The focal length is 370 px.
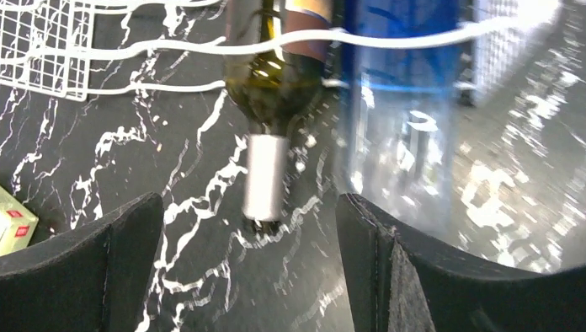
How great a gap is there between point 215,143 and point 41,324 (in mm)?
263

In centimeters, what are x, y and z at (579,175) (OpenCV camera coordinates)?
(18.5, 0.6, 24.7)

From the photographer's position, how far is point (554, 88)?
0.830 ft

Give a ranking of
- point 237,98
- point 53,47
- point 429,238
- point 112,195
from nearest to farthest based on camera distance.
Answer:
point 429,238
point 237,98
point 112,195
point 53,47

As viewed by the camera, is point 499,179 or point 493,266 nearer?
point 493,266

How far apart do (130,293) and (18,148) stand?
0.391 meters

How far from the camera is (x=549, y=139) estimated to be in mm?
252

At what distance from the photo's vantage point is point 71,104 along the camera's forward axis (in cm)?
37.5

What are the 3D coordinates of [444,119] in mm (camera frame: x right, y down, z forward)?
(88, -27, 218)

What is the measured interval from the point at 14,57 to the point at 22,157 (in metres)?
0.120

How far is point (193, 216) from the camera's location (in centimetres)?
32.6

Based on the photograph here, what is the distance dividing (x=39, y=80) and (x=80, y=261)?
16.08 inches

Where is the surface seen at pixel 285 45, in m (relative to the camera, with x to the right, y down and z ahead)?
(-0.005, -0.077, 0.233)

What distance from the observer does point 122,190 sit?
0.350 meters

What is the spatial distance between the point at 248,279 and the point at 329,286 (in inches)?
2.70

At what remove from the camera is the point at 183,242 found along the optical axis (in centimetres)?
32.8

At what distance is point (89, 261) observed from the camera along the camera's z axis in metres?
0.083

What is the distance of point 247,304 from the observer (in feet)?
1.010

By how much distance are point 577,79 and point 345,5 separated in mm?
161

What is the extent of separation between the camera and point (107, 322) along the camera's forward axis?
0.094m

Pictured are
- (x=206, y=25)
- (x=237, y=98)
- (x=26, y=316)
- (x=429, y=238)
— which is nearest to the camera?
(x=26, y=316)

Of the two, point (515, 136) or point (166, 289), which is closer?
point (515, 136)

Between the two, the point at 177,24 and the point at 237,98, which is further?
the point at 177,24
